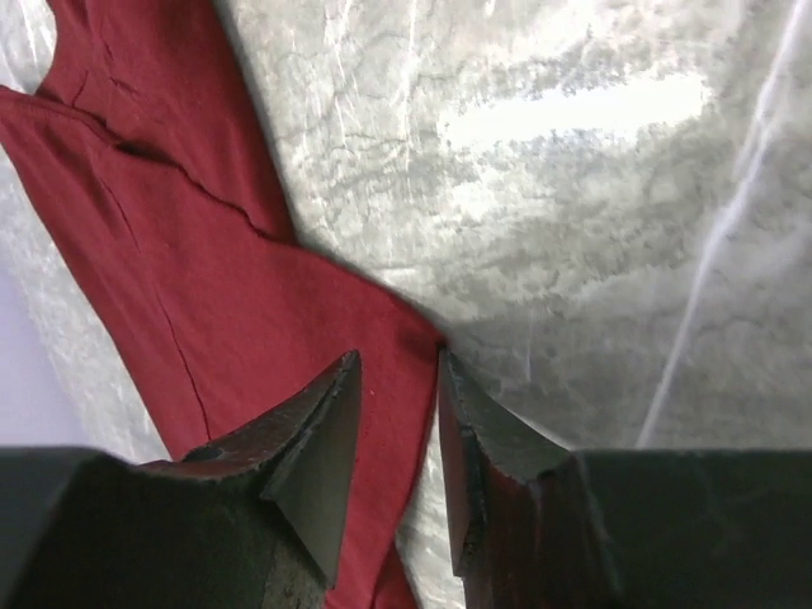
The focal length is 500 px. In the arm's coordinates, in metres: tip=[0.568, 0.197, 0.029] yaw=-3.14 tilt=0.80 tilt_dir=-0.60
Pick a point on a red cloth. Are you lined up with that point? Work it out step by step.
Red cloth: pixel (136, 149)
Spot straight below the gripper: (416, 352)
Gap right in the image ~ -0.149 m
Gap up in the image ~ 0.048 m
Image right, in the arm's axes = (cos(yaw), sin(yaw)) = (cos(-3.14), sin(-3.14)) = (-1.000, -0.002)
Image up, in the arm's axes = (-sin(yaw), cos(yaw)) = (0.002, -1.000)
Move = gap right * image right + gap up * image up = -0.149 * (-1.000, -0.002) + 0.048 * (0.002, -1.000) = (0.149, -0.048) m
Target = tip + move = (0.568, 0.197) + (0.149, -0.048) = (0.717, 0.149) m
Length of the move = sqrt(0.149**2 + (-0.048)**2) = 0.157 m
Lined up (within 0.02 m)? 0.157 >= 0.02, so no
